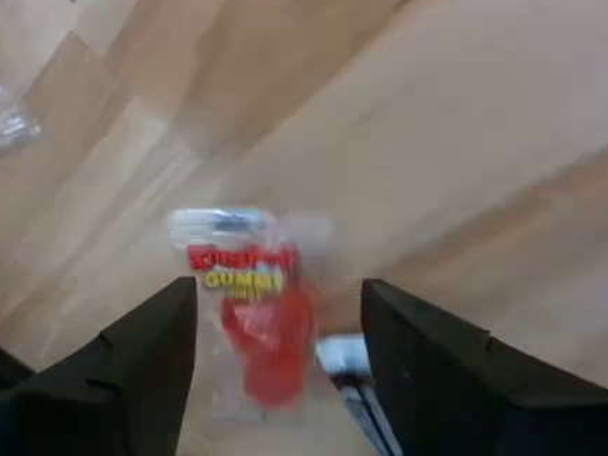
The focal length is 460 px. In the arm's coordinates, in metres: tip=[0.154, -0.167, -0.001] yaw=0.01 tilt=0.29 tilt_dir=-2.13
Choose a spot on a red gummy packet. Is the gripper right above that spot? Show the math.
Red gummy packet: pixel (256, 318)
Where the gripper would land: (282, 281)
Offset right in the picture ≈ -0.006 m
Offset up in the picture ≈ -0.012 m
Picture right, in the arm's axes = (cos(yaw), sin(yaw)) = (cos(0.01), sin(0.01)) = (1.000, 0.010)
Picture up, in the arm's axes = (-sin(yaw), cos(yaw)) = (-0.010, 1.000)
Move = offset right × picture right + offset up × picture up = -0.006 × (1.000, 0.010) + (-0.012) × (-0.010, 1.000) = (-0.006, -0.012) m
Target = tip + move = (0.154, -0.167) + (-0.006, -0.012) = (0.148, -0.179) m
Length of the move = √((-0.006)² + (-0.012)²) = 0.013 m
Lined up (within 0.02 m)? 0.013 < 0.02, so yes
